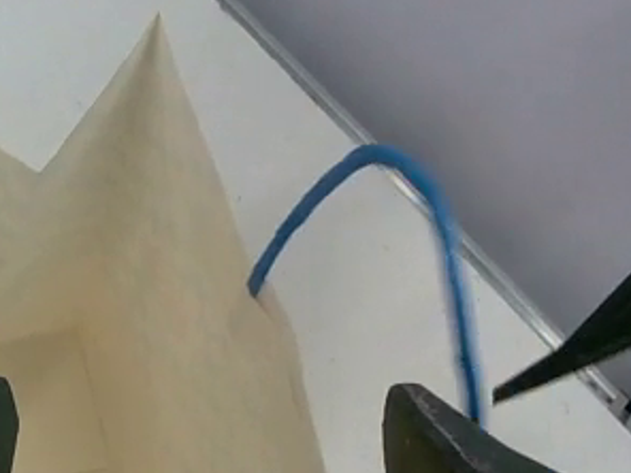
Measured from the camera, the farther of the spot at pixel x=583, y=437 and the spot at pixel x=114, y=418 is the spot at pixel x=583, y=437.
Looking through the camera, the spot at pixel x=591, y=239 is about 673 mm away.
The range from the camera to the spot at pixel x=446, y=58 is 672 mm.
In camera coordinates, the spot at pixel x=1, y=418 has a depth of 137 mm.
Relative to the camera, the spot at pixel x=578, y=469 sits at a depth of 632 mm.
